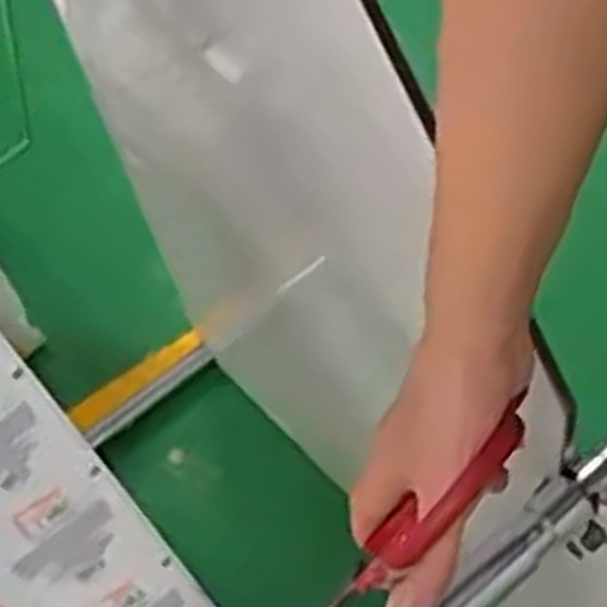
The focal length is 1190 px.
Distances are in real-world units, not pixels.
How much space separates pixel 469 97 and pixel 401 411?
0.497ft

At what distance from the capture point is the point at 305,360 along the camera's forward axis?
110.5 centimetres

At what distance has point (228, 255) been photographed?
52.52 inches

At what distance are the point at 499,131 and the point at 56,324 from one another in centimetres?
97.5

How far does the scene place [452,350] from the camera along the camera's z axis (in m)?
0.47

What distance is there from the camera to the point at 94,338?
4.455 ft

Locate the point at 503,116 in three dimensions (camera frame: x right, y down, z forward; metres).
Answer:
(0.074, -0.069, 0.435)

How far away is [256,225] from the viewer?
1347 millimetres

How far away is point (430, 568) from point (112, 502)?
0.557 feet

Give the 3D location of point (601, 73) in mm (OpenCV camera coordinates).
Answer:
(109, -85, 430)

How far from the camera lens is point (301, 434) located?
1.11 m

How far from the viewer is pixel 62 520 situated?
56.9 centimetres

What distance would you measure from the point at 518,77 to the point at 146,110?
3.117 ft

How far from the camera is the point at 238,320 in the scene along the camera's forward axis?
1.33 m

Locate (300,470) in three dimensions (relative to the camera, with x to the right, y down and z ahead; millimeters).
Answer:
(-3, 184, 1304)

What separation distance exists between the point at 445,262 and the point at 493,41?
86 millimetres

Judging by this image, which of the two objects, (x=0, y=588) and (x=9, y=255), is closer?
(x=0, y=588)

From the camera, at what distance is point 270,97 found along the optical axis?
137.8 cm

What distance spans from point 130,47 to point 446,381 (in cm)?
94.8
